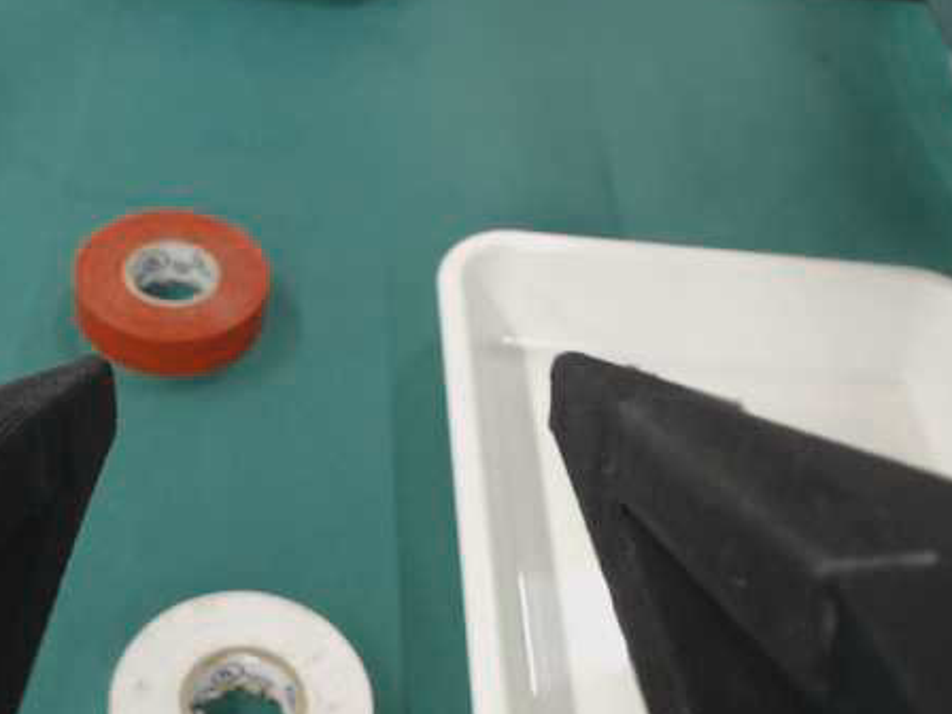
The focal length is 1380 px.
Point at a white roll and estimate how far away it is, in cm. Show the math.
Location: (219, 644)
Opposite edges: (110, 693), (370, 689)
Size in the image = sqrt((370 - 110)^2 + (693 - 689)^2) = 260 px
Real size: about 7.5 cm
Distance from the camera = focal length * real size / size in the image = 1380 * 7.5 / 260 = 39.8 cm
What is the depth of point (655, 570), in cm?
13.0
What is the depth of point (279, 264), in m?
0.561
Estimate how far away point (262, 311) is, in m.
0.521
